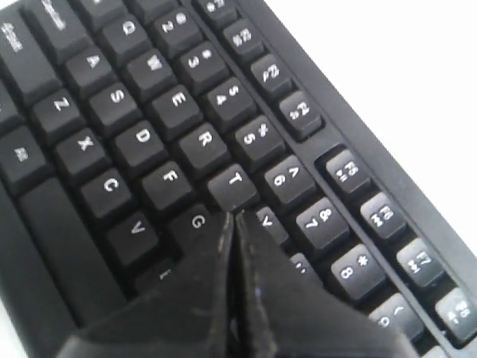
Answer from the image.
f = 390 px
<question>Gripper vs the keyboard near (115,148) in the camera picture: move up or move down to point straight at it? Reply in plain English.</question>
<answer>In the camera picture, the jaws need to travel toward the keyboard by going up.</answer>
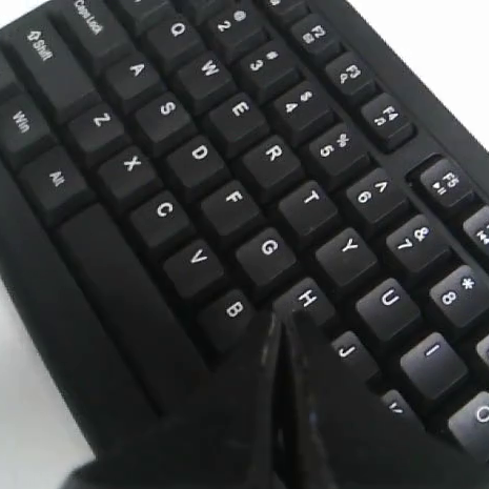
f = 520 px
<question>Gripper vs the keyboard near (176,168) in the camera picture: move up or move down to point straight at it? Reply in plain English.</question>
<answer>In the camera picture, the jaws need to travel toward the keyboard by going up.</answer>
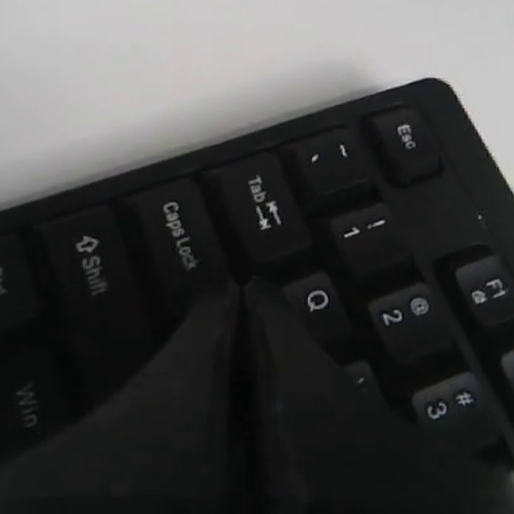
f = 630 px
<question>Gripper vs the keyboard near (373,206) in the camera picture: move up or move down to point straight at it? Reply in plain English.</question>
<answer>In the camera picture, the jaws need to travel toward the keyboard by going up.</answer>
